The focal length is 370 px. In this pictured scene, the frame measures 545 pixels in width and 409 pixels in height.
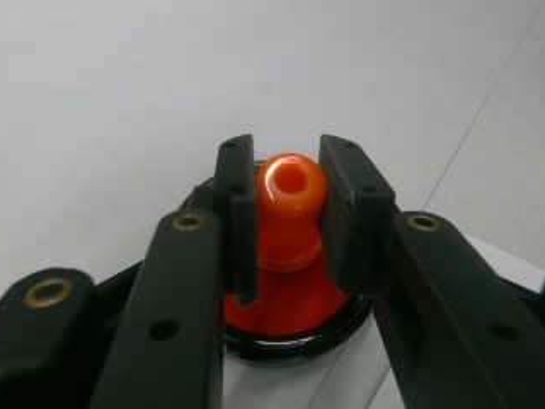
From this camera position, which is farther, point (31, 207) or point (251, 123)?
point (251, 123)

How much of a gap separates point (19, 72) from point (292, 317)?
0.585 ft

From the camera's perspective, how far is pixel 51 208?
13.5 centimetres

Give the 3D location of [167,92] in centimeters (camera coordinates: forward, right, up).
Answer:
(17.0, -4.9, 5.2)

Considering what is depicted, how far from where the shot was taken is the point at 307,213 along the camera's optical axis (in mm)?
97

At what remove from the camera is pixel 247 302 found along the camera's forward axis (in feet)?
0.28

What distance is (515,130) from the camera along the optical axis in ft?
0.53

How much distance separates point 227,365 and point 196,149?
0.278 ft

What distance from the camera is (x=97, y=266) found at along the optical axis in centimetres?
12.4

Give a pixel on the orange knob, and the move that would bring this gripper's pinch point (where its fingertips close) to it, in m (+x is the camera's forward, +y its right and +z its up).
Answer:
(288,205), offset (-0.012, 0.003, -0.005)

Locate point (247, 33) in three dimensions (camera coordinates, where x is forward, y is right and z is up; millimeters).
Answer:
(195, -13, 91)

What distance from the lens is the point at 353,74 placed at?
179 millimetres

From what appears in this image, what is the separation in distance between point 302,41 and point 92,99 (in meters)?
0.11

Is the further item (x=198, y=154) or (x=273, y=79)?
(x=273, y=79)

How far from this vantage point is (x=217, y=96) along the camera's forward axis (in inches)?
6.66

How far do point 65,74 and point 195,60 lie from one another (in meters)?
0.06

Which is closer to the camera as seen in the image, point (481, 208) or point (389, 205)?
point (389, 205)

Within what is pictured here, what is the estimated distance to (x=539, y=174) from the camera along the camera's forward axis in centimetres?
14.7
